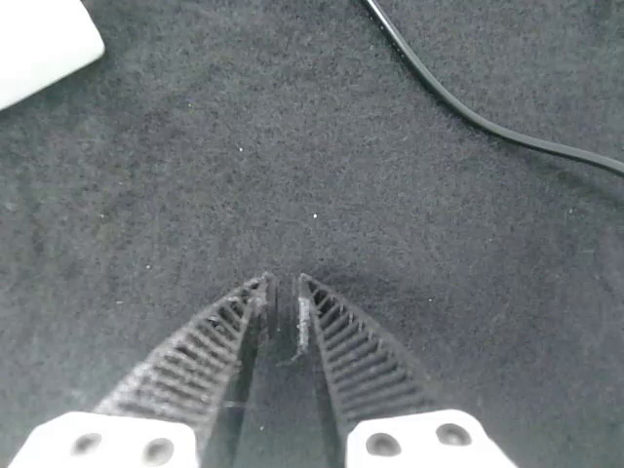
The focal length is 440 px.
How far from the camera would you say the surface at (x=160, y=107) is? Roughly is fine.

136 mm.

Between the surface at (x=248, y=263) and the surface at (x=371, y=286), what's the distance? Roughly is fine.

39 mm.

So how far is the surface at (x=160, y=107) from the surface at (x=540, y=282)? Roughly is fine.

131 mm.

How far away from the viewer does the surface at (x=371, y=286) sit? Roughly is fine.

137 mm.

Is the separation between the surface at (x=84, y=171) and the camera under 80 mm?

No.

Would you say the surface at (x=248, y=263) sits under 100 mm away from the camera?

No.

